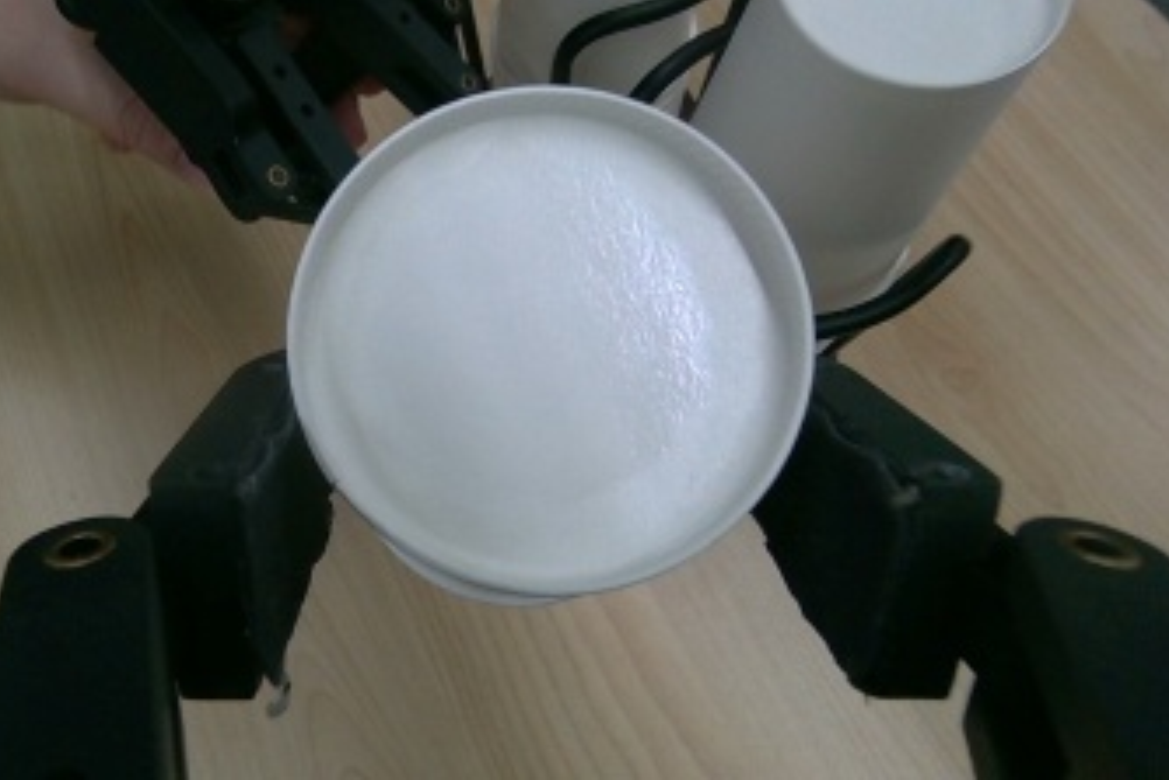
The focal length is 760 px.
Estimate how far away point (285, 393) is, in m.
0.085
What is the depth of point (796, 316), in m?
0.083
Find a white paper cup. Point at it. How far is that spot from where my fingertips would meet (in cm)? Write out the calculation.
Where the fingertips would meet: pixel (534, 404), depth ≈ 11.2 cm
White paper cup: pixel (551, 341), depth ≈ 8.4 cm
Ahead = object depth − fingertip depth = 8.4 − 11.2 = -2.8 cm
Right of the fingertips ≈ 0.0 cm
Down from the fingertips ≈ -0.9 cm
Total distance = √(ahead² + right² + down²) = √((-2.8)² + 0.0² + (-0.9)²) = 2.9 cm
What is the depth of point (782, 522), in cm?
9.0
